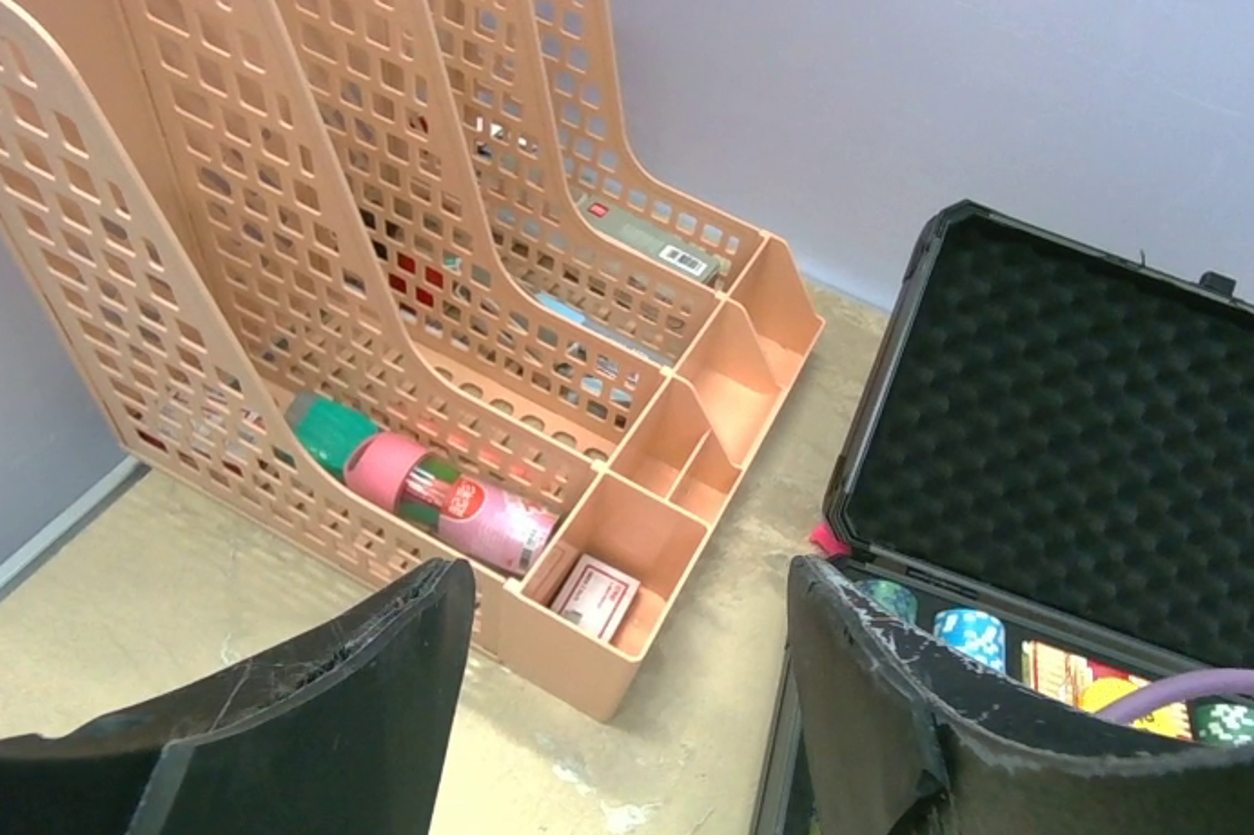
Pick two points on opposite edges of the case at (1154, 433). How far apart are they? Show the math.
Real size ~ 22.2 cm
Opposite edges: (1089, 655), (1199, 281)
Size in the image = sqrt((1199 - 1089)**2 + (655 - 281)**2) = 390 px
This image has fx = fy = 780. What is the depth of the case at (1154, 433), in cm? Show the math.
Depth = focal length * real size / size in the image = 780 * 22.2 / 390 = 44.4 cm
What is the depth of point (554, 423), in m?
0.509
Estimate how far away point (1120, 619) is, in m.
0.455
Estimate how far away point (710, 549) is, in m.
0.485
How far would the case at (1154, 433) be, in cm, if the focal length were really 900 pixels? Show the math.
Depth = focal length * real size / size in the image = 900 * 22.2 / 390 = 51.2 cm
